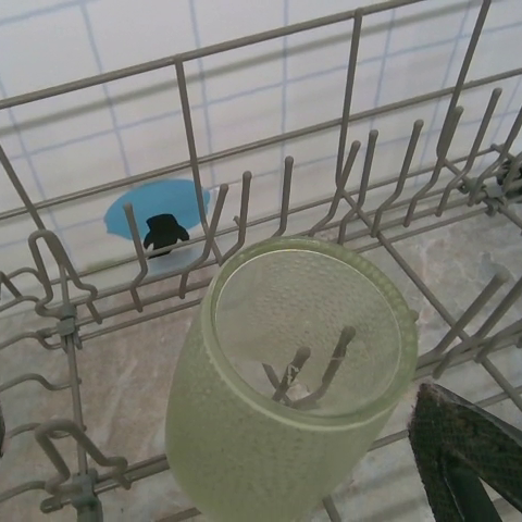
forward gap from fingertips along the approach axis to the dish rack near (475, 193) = 21.7 centimeters
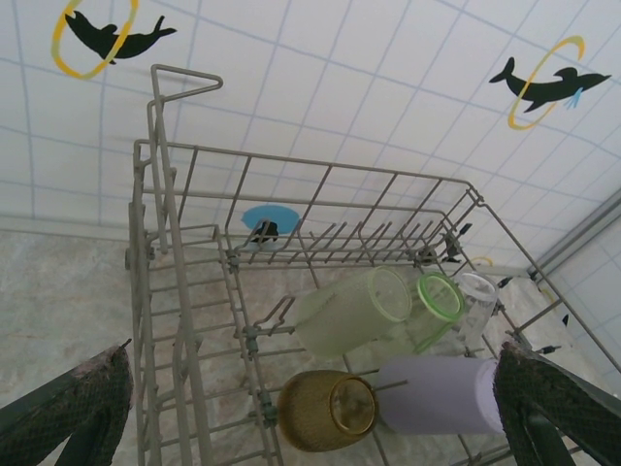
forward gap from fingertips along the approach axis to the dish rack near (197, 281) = 33.1 centimeters
